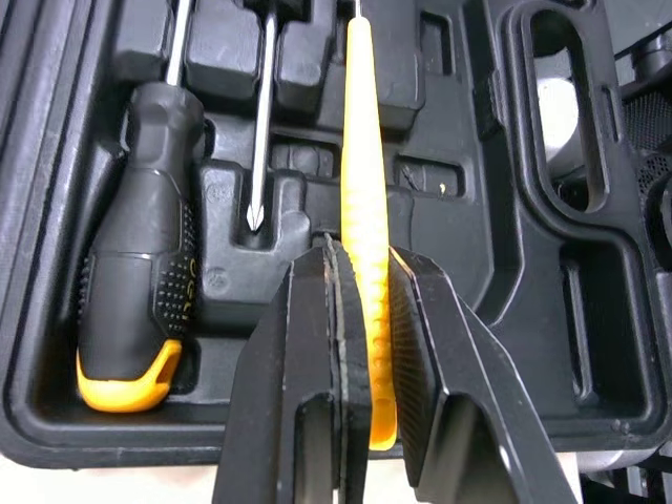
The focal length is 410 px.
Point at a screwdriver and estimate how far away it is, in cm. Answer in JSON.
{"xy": [364, 236], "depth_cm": 9.8}
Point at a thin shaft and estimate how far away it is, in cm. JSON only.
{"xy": [173, 74], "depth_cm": 12.9}
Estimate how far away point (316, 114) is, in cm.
14.6
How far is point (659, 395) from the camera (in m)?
0.140
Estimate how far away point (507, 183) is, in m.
0.155
